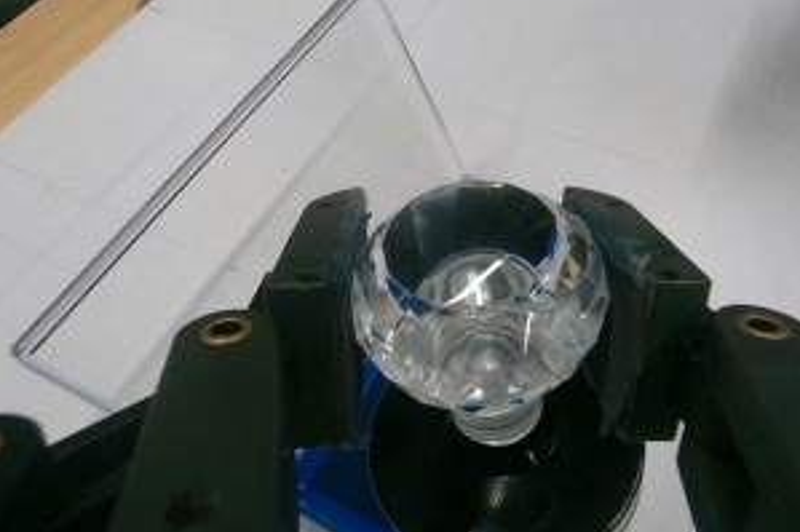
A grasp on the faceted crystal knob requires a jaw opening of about 4 cm.
